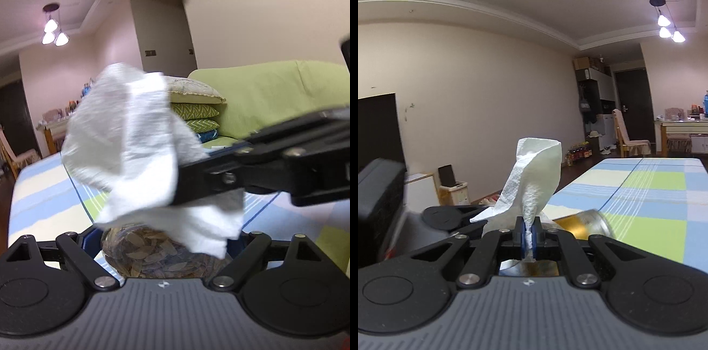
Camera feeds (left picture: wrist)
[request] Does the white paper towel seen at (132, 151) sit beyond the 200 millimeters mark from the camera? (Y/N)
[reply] N
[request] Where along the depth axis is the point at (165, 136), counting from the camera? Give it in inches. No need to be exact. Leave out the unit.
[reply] 4
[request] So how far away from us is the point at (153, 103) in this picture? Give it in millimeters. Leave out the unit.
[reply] 100
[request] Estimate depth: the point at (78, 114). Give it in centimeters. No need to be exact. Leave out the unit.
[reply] 11
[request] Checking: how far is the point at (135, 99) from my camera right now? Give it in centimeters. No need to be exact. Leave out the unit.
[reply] 10
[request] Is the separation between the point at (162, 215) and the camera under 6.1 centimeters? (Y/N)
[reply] N
